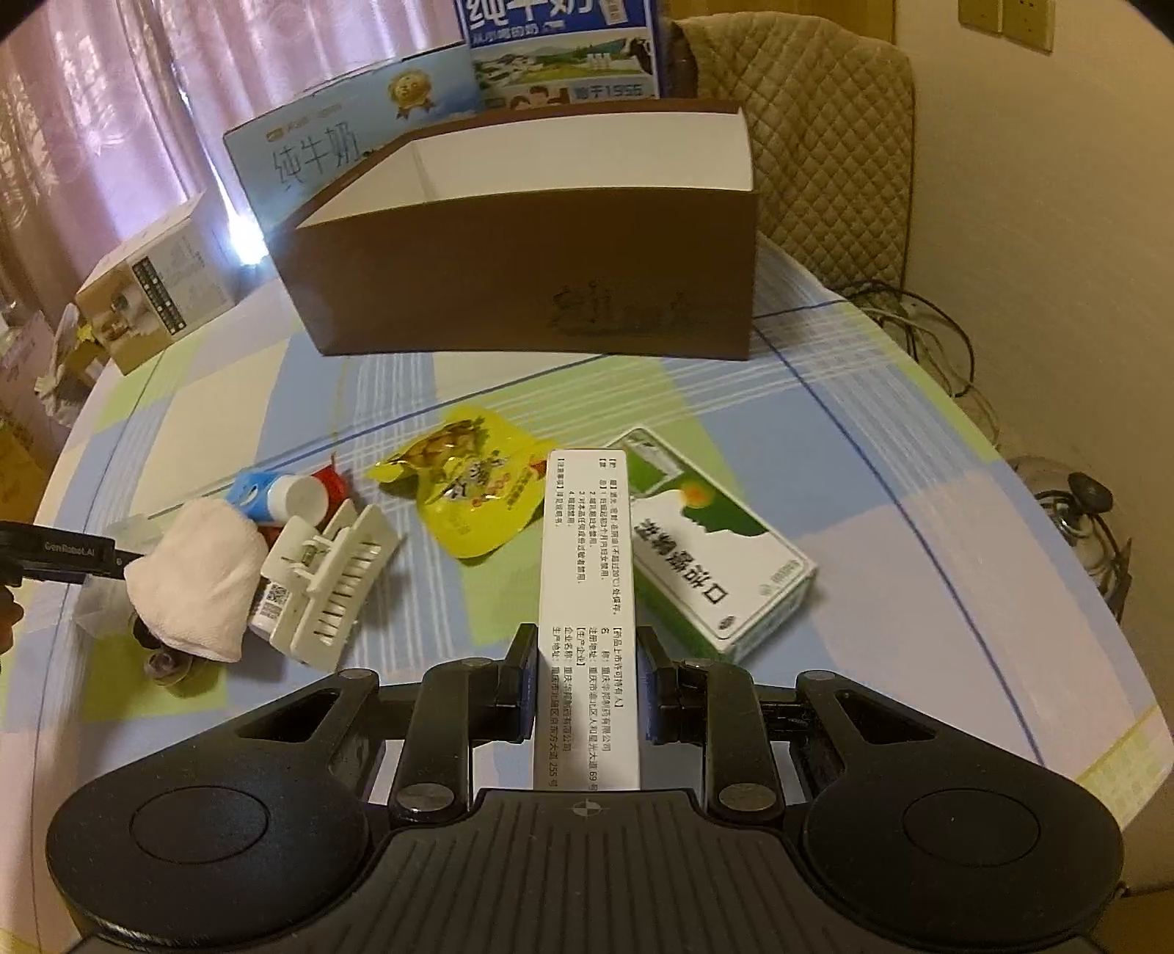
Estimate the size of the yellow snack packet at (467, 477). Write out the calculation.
Real size ≈ 7.4 cm
Opposite edges: (424, 523), (517, 426)
Size in pixels = √((517 - 424)² + (523 - 426)²) = 134 px
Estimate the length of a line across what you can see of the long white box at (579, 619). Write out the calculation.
Real size ≈ 2.4 cm
Opposite edges: (538, 619), (635, 619)
Size in pixels = 635 - 538 = 97 px
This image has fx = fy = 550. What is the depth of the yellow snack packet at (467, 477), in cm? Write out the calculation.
Depth = focal length × real size / size in pixels = 550 × 7.4 / 134 = 30.4 cm
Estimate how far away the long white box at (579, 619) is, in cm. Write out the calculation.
Depth = focal length × real size / size in pixels = 550 × 2.4 / 97 = 13.6 cm
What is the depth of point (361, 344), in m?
0.39
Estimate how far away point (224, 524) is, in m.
0.24
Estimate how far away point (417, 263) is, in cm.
32.1
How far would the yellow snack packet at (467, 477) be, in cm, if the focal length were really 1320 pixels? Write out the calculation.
Depth = focal length × real size / size in pixels = 1320 × 7.4 / 134 = 72.9 cm
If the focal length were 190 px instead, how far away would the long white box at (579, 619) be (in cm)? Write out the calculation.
Depth = focal length × real size / size in pixels = 190 × 2.4 / 97 = 4.7 cm
